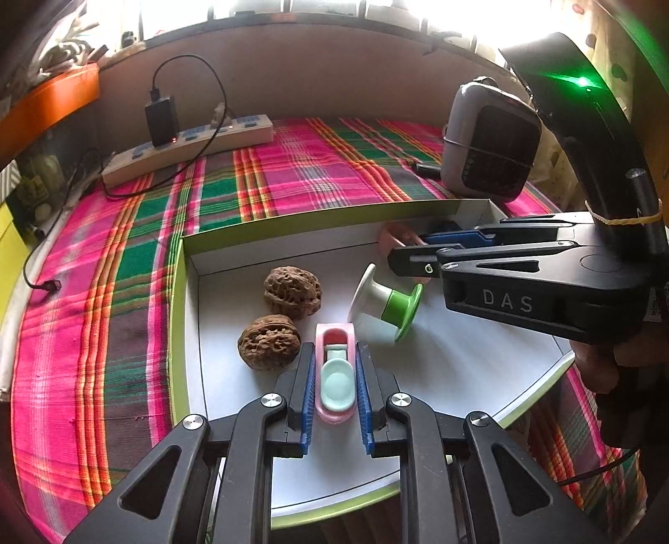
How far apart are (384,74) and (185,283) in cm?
51.4

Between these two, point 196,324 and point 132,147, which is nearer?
point 196,324

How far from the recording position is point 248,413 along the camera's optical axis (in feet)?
0.229

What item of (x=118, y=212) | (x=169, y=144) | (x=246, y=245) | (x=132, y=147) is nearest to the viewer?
(x=246, y=245)

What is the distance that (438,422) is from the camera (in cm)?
7.0

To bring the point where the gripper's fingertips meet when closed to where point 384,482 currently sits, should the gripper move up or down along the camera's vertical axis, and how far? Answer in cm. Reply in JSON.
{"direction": "down", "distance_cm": 5.6}

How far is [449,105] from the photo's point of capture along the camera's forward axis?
445 millimetres

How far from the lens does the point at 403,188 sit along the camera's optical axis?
0.811 feet

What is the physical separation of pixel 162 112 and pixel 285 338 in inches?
13.20

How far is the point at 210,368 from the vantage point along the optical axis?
0.384 feet

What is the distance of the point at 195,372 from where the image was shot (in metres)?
0.107

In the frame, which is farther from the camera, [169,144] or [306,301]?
[169,144]

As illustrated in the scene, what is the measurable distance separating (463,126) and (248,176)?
222 mm

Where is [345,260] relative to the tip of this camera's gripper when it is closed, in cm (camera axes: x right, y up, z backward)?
(0.8, 5.1, -4.0)

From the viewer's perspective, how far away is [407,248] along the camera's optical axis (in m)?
0.147

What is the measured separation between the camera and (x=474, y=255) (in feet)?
0.316

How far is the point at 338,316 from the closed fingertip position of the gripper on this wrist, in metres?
0.022

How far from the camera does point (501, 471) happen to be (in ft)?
0.152

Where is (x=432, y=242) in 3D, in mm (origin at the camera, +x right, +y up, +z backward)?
(66, 28, -163)

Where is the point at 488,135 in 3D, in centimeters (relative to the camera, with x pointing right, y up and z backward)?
(15.3, 14.7, -18.9)

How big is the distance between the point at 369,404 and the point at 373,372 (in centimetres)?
1.9

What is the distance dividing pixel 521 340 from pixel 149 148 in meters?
0.459

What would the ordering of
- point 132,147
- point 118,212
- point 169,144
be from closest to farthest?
point 118,212
point 169,144
point 132,147

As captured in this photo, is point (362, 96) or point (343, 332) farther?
point (362, 96)

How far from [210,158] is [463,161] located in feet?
0.958

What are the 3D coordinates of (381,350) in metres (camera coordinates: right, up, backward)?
(0.026, -0.036, -0.134)

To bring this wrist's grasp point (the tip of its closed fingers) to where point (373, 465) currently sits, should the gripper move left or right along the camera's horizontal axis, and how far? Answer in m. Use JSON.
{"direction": "right", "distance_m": 0.018}
